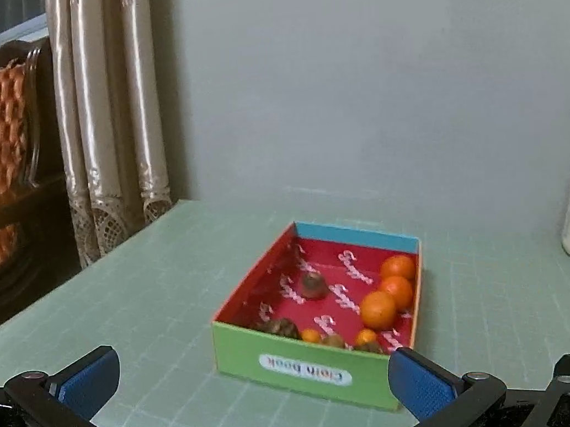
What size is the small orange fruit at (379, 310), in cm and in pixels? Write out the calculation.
Real size ≈ 3.8 cm
Opposite edges: (360, 312), (397, 309)
Size in the image = √((397 − 360)² + (312 − 309)²) = 37 px
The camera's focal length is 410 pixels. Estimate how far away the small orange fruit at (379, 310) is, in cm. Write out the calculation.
Depth = focal length × real size ÷ size in the image = 410 × 3.8 ÷ 37 = 42.1 cm
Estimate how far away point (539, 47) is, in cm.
49.7
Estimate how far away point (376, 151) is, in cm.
69.2
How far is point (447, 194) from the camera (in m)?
0.668
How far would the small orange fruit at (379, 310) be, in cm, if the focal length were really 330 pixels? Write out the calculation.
Depth = focal length × real size ÷ size in the image = 330 × 3.8 ÷ 37 = 33.9 cm
